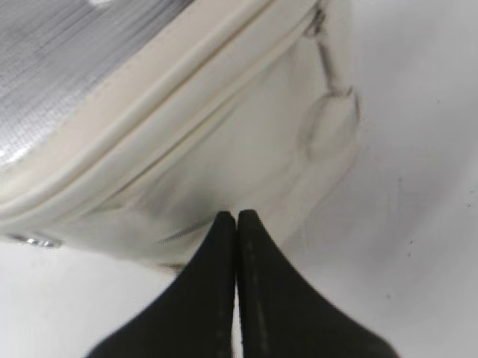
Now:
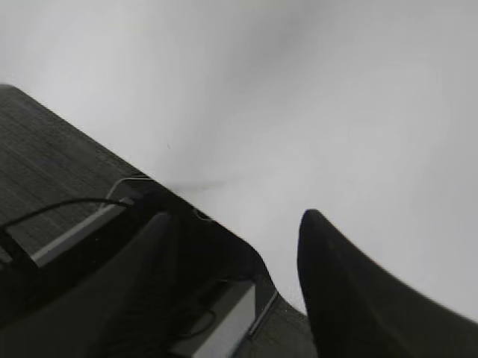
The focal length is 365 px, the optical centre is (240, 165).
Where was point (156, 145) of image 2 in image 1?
out of view
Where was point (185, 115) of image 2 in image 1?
out of view
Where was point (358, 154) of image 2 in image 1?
out of view
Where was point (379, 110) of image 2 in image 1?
out of view
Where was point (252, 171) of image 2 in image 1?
out of view
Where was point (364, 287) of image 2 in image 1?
on the gripper
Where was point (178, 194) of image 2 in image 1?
out of view
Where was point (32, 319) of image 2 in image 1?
on the gripper
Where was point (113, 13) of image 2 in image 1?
out of view
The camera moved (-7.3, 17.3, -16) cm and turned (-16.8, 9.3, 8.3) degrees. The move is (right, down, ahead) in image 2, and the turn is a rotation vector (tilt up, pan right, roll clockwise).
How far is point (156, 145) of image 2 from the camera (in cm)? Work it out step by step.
In image 1: out of view, so can't triangulate
Depth ≈ 33.8 cm
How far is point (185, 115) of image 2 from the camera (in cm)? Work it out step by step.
In image 1: out of view, so can't triangulate
Depth ≈ 33.4 cm
